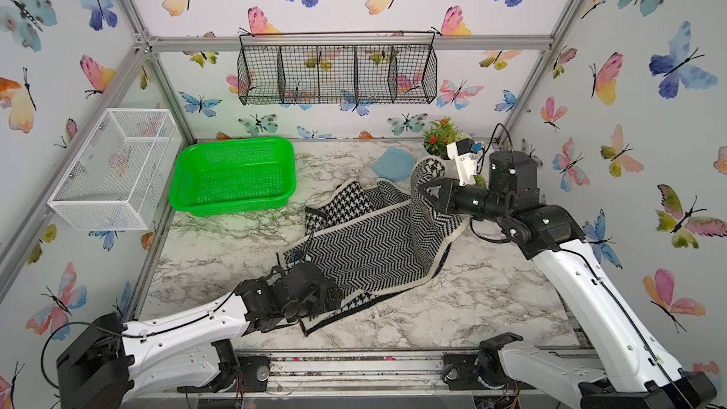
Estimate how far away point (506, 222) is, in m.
0.51
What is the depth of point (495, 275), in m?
0.91
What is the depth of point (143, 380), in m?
0.49
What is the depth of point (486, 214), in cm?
57.8
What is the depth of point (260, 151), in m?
1.21
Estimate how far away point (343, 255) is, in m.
0.92
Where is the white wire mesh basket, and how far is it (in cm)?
(123, 163), 77.9 cm
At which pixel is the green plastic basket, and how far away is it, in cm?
(213, 177), 112.3 cm
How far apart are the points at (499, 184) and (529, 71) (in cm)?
70.9
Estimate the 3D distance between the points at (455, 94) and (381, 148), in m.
0.31
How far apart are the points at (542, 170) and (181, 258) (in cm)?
114.1
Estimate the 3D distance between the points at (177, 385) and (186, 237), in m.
0.47
